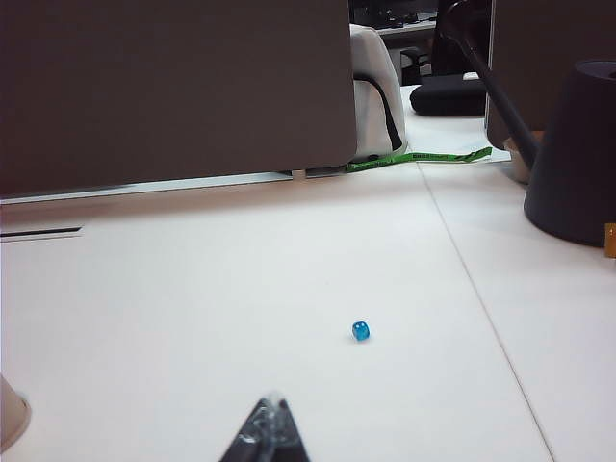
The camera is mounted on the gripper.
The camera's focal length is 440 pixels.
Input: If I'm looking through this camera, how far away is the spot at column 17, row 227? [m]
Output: The camera is 0.677 m from the spot at column 17, row 227.
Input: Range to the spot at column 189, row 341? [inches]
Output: 15.7 in, roughly.
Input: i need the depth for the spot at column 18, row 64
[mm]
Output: 648 mm or so.
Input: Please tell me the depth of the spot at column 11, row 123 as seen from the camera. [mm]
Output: Depth: 695 mm.
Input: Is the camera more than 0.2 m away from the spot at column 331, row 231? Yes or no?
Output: yes
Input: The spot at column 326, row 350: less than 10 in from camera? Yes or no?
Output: no
